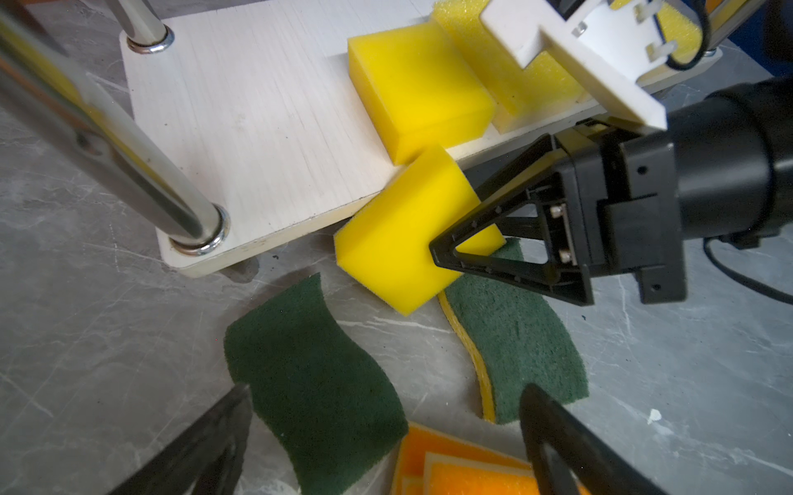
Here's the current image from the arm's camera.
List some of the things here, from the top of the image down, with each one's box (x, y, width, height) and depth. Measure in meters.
1. green scouring sponge: [439, 238, 150, 186]; 0.190 m
2. green scouring sponge: [224, 274, 184, 221]; 0.162 m
3. orange sponge: [390, 422, 141, 73]; 0.166 m

